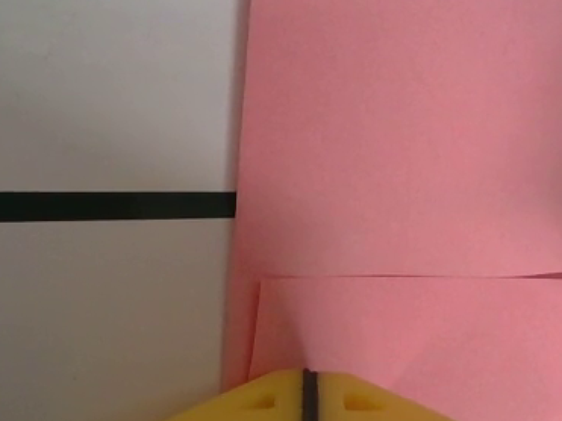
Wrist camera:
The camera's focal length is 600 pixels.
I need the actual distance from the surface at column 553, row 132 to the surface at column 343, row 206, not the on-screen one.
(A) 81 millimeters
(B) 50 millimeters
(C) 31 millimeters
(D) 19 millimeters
(B)
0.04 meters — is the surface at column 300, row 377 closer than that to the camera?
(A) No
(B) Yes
(A)
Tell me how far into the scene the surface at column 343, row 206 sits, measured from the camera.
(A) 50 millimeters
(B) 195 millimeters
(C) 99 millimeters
(C)
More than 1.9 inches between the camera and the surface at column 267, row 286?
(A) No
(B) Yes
(B)
